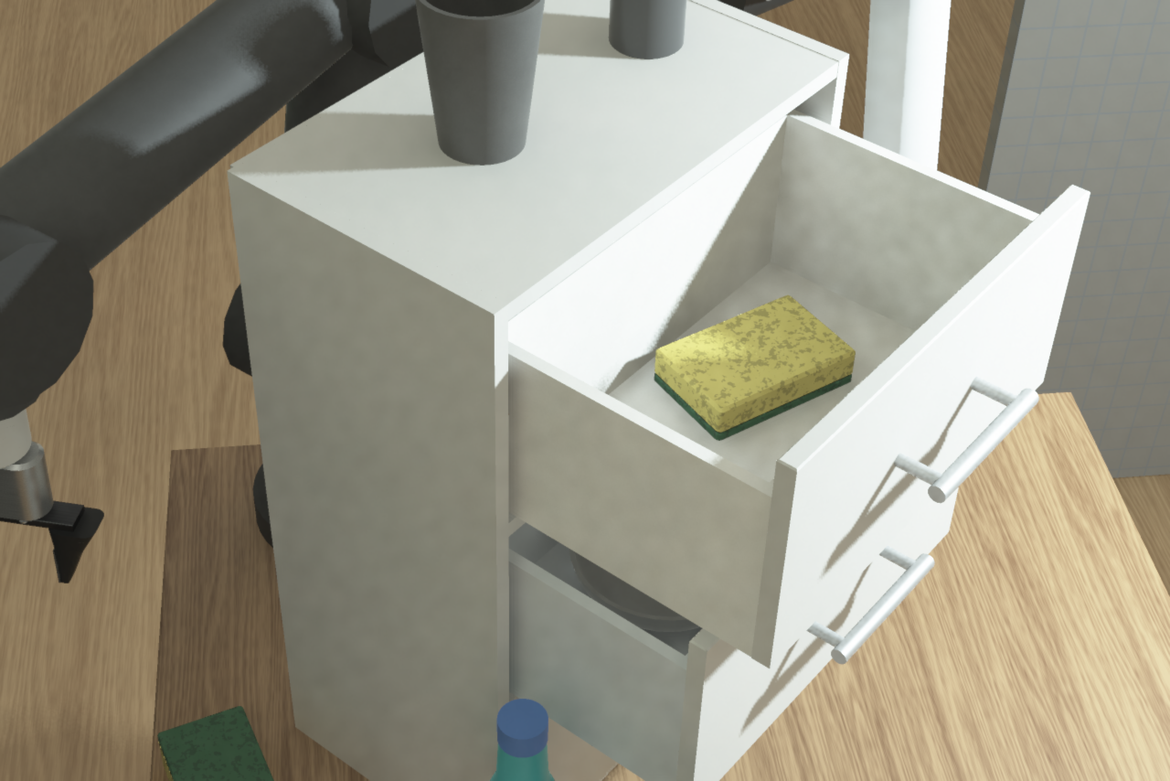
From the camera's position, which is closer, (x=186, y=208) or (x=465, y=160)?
(x=465, y=160)

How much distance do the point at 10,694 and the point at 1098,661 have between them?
160.2 centimetres

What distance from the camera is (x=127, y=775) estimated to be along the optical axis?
2405 millimetres

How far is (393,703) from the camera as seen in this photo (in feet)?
4.069

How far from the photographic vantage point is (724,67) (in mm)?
1133

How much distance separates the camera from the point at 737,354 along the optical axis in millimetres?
1132

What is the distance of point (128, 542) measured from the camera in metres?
2.718

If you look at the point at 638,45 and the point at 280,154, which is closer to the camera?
the point at 280,154

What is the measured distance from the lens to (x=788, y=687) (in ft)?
3.770

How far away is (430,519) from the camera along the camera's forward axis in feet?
3.573

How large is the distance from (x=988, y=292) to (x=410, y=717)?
490 mm

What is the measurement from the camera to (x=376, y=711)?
1.262 meters

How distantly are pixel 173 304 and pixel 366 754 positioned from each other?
1953 mm

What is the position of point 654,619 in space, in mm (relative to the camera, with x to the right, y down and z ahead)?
(44, 144, 1162)

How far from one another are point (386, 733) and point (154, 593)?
1455 mm

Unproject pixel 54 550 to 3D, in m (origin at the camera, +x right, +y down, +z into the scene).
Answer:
(-0.338, 0.102, 1.181)

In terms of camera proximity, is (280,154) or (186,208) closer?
(280,154)
